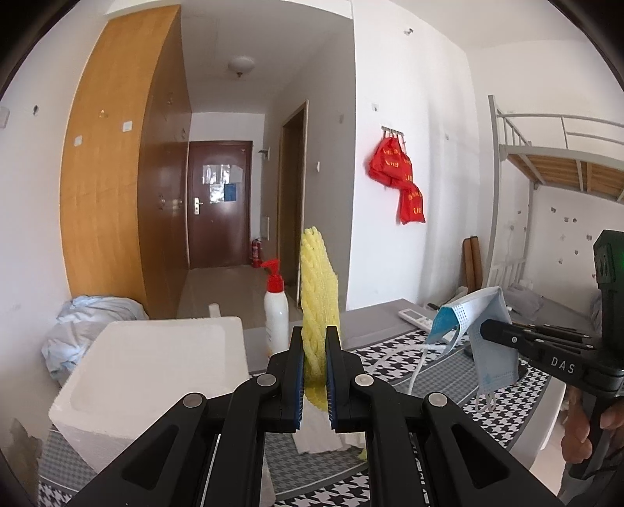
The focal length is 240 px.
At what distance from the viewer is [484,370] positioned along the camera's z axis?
0.536 ft

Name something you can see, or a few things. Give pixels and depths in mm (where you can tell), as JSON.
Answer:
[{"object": "face mask", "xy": [484, 343], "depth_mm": 169}, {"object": "white pump bottle", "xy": [275, 308], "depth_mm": 379}, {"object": "white foam box", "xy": [156, 371]}, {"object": "yellow foam net", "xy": [317, 289]}]

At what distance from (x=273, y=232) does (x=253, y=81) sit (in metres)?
2.00

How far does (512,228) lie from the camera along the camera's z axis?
167.1 centimetres

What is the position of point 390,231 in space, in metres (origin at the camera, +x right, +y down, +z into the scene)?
(0.532, -0.278, 1.589)

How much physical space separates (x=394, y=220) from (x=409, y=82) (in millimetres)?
1161

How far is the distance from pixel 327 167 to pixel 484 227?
1765 mm

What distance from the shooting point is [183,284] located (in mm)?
2713

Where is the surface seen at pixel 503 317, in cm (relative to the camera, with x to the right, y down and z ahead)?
(16.3, 4.0, 15.6)

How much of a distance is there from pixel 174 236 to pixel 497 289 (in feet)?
9.00

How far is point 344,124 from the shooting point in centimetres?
138.2

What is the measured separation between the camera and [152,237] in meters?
1.37

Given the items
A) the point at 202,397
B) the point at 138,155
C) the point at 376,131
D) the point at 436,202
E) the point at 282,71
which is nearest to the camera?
the point at 202,397

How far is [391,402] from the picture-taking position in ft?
0.20

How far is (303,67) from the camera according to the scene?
6.022ft

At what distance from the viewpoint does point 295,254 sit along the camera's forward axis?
114.95 inches

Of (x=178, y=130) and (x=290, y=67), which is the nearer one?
(x=290, y=67)

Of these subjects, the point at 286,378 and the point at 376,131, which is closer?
the point at 286,378
